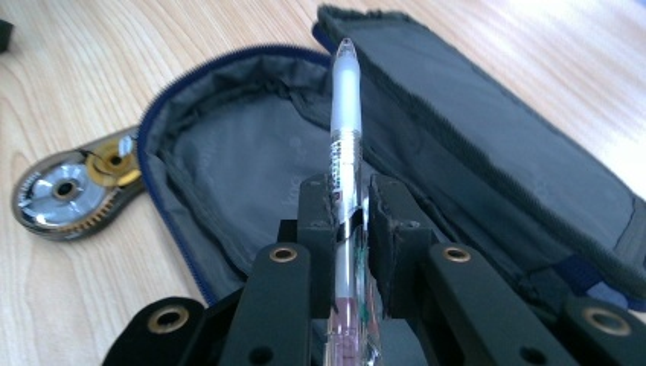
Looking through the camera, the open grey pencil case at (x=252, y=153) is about 18.4 cm away.
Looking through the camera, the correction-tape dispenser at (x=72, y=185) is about 17.0 cm away.
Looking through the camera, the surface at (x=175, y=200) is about 14.9 cm away.
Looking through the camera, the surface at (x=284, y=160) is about 18.6 cm away.
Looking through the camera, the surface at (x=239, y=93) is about 19.9 cm away.
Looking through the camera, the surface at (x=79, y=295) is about 15.8 cm away.
